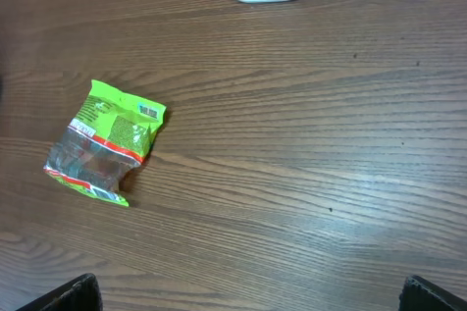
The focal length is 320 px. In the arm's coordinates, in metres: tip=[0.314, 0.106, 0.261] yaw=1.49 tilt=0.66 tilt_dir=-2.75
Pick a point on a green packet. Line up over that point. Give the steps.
Green packet: at (101, 148)
Going straight down, the gripper lands at: (332, 241)
Gap right in the image ≈ -0.309 m
Gap up in the image ≈ 0.120 m
Image right, in the arm's axes = (cos(yaw), sin(yaw)) = (cos(1.49), sin(1.49)) = (0.081, 0.997)
Image up, in the arm's axes = (-sin(yaw), cos(yaw)) = (-0.997, 0.081)
Move = gap right × image right + gap up × image up = -0.309 × (0.081, 0.997) + 0.120 × (-0.997, 0.081) = (-0.145, -0.298) m
Target = tip + move = (0.314, 0.106) + (-0.145, -0.298) = (0.169, -0.192) m
Distance to move = √((-0.145)² + (-0.298)²) = 0.331 m
Lined up before the move (within 0.02 m)? 0.331 ≥ 0.02, so no
